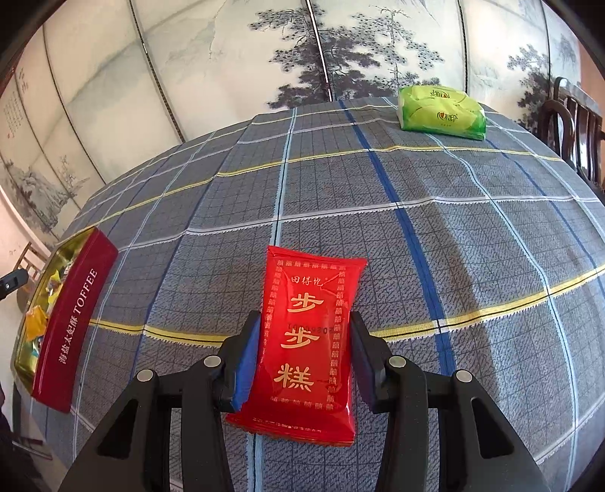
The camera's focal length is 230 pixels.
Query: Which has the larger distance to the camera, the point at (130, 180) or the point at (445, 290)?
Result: The point at (130, 180)
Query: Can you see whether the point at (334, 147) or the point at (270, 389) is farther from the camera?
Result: The point at (334, 147)
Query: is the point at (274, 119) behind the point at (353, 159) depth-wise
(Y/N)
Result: Y
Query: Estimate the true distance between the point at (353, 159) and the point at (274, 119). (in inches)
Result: 11 inches
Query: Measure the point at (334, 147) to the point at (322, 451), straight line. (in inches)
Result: 12 inches
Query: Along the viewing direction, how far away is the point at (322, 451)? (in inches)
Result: 3 inches
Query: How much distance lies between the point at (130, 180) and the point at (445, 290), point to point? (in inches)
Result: 26 inches
